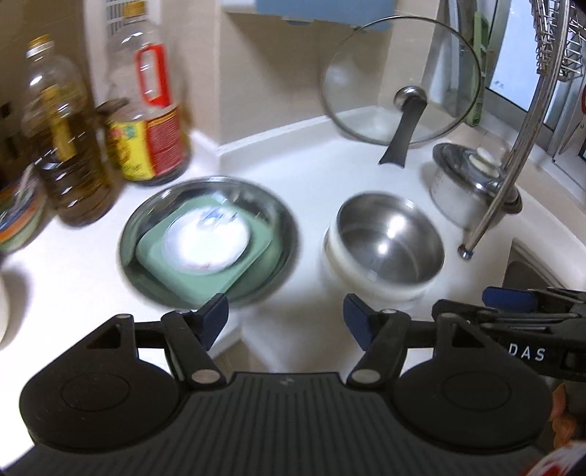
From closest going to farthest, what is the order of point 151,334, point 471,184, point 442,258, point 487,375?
point 487,375 → point 151,334 → point 442,258 → point 471,184

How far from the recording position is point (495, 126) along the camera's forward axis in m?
0.49

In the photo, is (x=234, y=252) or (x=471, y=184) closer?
(x=234, y=252)

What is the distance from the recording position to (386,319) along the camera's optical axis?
97 millimetres

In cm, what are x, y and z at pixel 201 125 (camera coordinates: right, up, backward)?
(-13.6, 17.0, -40.0)

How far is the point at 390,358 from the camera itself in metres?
0.07

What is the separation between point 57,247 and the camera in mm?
293

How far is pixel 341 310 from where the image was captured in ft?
0.92

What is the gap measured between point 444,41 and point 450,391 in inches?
26.90

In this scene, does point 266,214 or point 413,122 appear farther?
point 413,122

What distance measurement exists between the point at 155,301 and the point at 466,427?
0.26 metres

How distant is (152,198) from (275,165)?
21.9cm

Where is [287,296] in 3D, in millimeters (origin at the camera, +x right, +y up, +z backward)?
(1, -70, -288)

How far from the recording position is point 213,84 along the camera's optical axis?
1.066ft

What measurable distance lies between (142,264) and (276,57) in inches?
13.42

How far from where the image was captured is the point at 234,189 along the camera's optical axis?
0.36 metres

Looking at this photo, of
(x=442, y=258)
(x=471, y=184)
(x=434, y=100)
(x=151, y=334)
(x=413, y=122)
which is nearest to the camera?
(x=151, y=334)

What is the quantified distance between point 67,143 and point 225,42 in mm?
239

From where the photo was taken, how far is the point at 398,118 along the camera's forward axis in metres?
0.61

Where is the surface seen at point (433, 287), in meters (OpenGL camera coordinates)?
(0.190, -0.073, -0.312)

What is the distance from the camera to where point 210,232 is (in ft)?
1.08

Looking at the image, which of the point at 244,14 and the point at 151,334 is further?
the point at 244,14

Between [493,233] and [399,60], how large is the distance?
44.5 centimetres
